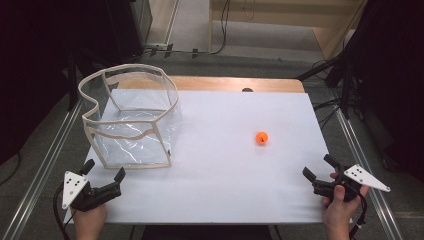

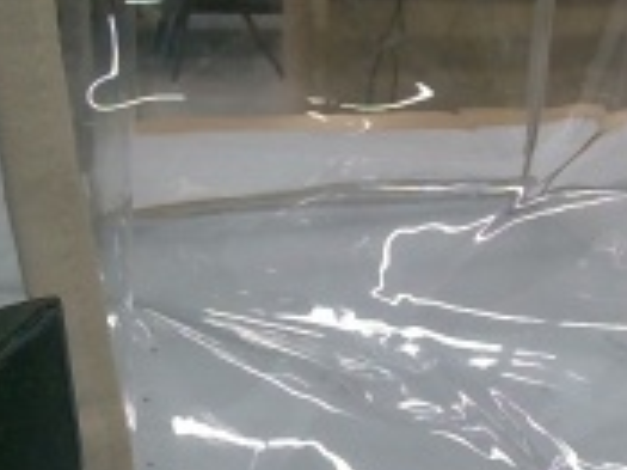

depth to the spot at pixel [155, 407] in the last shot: 23.4 cm
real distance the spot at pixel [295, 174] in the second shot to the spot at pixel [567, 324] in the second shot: 17.0 cm
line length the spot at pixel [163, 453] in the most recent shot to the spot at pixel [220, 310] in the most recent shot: 7.5 cm
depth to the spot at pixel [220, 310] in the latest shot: 28.2 cm
